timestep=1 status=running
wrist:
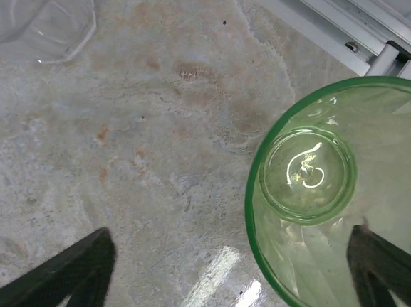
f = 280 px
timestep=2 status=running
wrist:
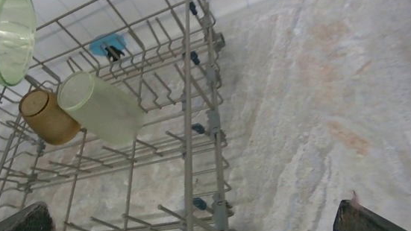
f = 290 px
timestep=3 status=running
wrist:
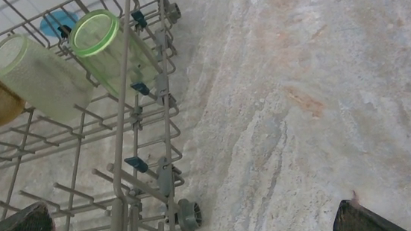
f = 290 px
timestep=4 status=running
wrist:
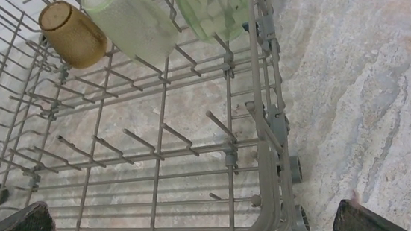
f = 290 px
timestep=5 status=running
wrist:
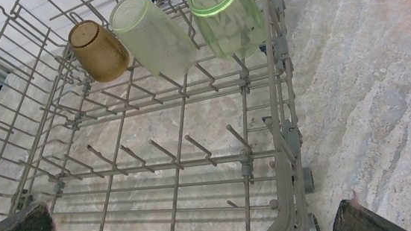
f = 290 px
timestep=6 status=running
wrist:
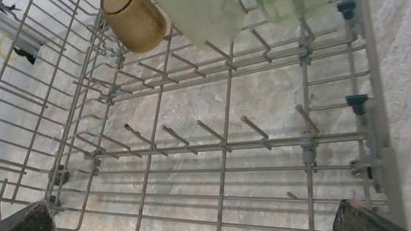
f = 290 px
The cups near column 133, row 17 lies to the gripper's left.
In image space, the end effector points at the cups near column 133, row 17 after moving up.
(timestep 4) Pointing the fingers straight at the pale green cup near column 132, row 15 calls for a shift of 67 millimetres left and 25 millimetres up.
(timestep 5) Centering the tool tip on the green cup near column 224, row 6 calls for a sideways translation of 37 millimetres right.
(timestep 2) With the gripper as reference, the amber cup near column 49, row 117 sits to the left.
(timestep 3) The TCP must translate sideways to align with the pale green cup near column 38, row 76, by 182 millimetres left.
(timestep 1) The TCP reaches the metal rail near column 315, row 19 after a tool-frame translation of 58 millimetres right, 64 millimetres up and 136 millimetres forward.
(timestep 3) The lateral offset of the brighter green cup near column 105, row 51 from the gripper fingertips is 95 millimetres left.
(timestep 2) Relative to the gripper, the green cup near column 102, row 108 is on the left.
